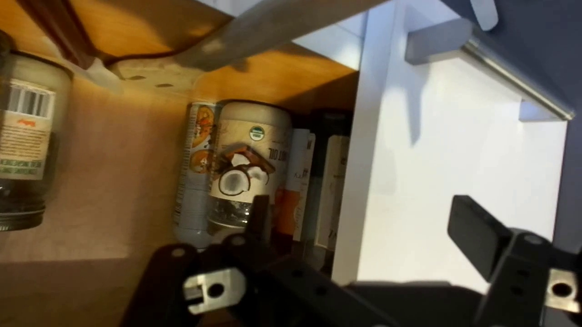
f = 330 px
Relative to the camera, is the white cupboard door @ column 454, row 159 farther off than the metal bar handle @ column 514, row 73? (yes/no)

Yes.

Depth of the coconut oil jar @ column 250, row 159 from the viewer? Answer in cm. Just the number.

30.9

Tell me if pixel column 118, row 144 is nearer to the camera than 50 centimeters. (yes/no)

Yes.

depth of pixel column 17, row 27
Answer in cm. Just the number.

19.9

